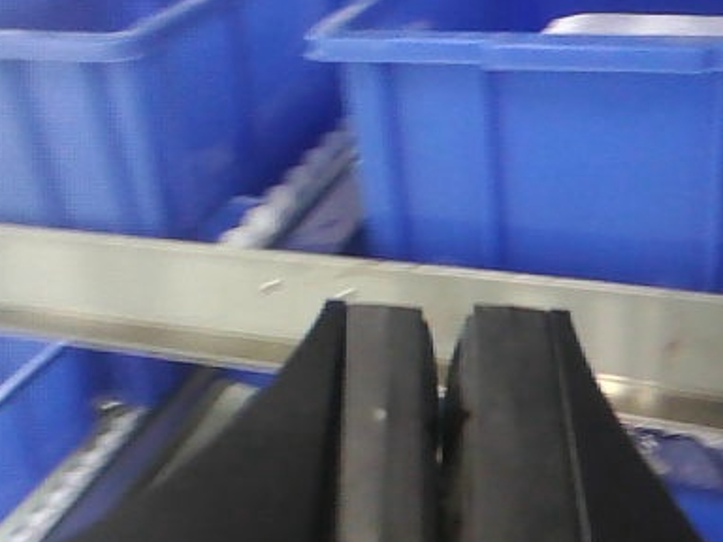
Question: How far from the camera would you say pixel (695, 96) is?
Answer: 19.5 inches

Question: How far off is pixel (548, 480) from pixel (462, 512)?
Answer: 0.4 inches

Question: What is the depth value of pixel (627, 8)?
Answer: 38.3 inches

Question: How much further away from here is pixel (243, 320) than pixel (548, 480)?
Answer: 22.5 inches

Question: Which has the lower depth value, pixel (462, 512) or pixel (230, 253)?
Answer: pixel (462, 512)

